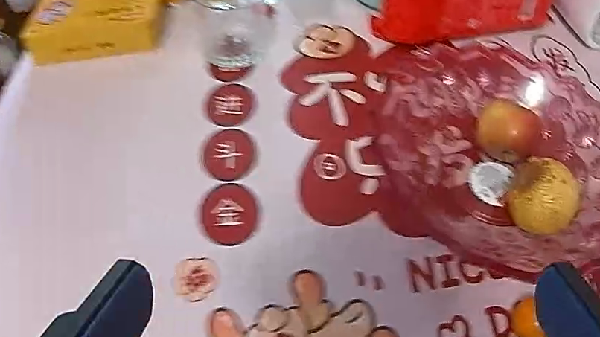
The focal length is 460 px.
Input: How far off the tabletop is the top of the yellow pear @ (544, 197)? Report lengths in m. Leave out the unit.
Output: 0.07
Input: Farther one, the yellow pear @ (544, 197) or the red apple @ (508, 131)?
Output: red apple
